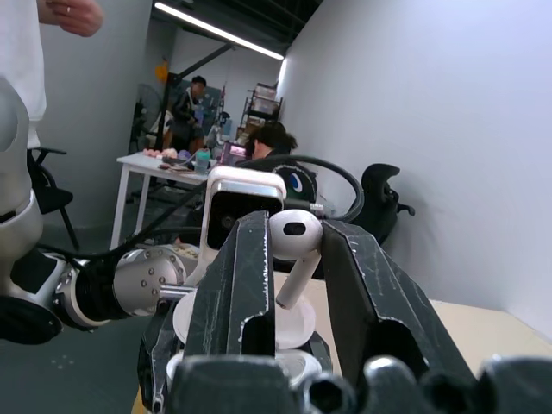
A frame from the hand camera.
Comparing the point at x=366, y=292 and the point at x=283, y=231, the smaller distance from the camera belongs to the point at x=366, y=292.
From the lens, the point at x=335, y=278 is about 83 mm away.
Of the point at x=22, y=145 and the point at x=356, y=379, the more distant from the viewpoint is the point at x=22, y=145.
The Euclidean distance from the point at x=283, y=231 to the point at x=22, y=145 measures 220 mm.
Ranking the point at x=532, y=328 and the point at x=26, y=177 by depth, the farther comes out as the point at x=532, y=328.
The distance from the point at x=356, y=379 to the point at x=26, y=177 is 270 mm.
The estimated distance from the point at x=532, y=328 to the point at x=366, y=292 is 992 mm.
